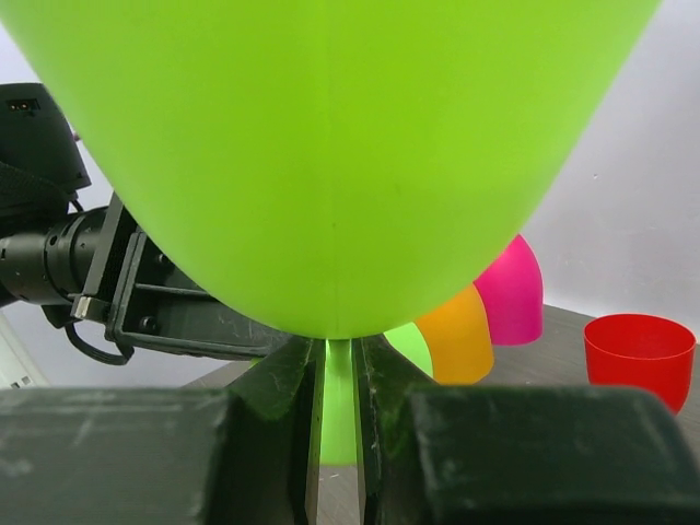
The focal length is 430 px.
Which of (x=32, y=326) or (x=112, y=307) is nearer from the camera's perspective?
(x=112, y=307)

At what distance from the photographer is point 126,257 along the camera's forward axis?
196mm

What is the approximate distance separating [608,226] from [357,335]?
71.6 cm

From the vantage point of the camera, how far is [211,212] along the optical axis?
66 mm

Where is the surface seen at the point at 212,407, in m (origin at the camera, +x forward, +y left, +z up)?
(0.036, 0.011, -0.012)

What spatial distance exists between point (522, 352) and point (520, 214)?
0.657m

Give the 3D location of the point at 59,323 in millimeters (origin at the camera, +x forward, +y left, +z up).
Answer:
(265, 177, -35)

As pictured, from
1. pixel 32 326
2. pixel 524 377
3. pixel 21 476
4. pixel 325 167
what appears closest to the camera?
pixel 21 476

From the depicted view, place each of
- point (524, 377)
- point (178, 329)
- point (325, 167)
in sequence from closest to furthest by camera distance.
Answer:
point (325, 167)
point (178, 329)
point (524, 377)

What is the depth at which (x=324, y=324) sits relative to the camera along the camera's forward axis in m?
0.090

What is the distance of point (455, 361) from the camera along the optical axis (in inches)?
13.63

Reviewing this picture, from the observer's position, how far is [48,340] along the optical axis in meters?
0.734

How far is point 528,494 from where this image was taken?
0.029m

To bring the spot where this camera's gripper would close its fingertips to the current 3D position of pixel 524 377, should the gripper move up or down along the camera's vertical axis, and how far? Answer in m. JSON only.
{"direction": "down", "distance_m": 0.140}

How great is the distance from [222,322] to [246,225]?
4.97 inches

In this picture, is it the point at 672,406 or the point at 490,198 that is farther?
the point at 672,406

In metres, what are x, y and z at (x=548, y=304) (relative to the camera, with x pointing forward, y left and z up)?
(0.813, -0.389, -0.071)

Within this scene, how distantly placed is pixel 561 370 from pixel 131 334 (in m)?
0.595

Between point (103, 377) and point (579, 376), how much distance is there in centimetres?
80.0

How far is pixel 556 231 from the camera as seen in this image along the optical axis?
75.0 cm

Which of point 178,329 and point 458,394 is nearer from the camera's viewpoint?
point 458,394

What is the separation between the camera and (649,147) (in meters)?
0.590

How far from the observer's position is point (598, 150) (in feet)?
2.118

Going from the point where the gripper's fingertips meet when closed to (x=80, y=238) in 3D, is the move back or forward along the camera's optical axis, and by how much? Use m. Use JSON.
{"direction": "forward", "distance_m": 0.073}

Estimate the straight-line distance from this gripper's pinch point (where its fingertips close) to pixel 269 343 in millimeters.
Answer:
39

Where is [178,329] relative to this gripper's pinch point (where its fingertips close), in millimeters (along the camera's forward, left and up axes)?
(40, 71, -10)

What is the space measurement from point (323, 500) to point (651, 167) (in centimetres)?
62.0
